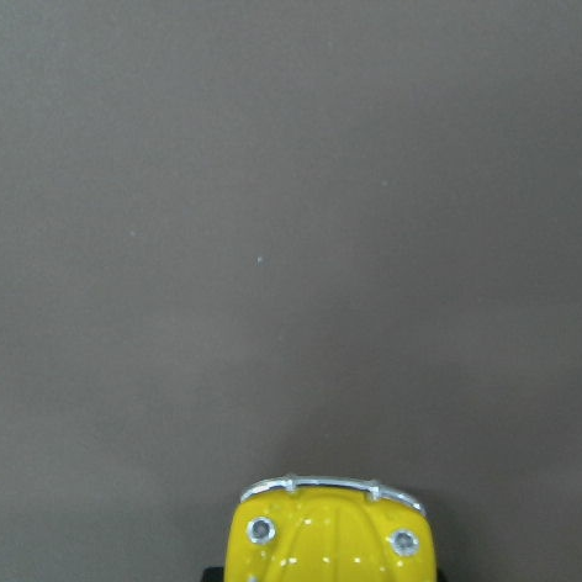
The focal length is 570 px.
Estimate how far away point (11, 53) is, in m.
0.15
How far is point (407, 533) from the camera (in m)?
0.13
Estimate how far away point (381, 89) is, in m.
0.15
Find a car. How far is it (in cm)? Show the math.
Location: (312, 527)
Opposite edges: (231, 528), (429, 528)
Apparent size = 429 - 231 = 198 px
Real size ~ 4.5 cm
Distance from the camera = focal length * real size / apparent size = 570 * 4.5 / 198 = 13.0 cm
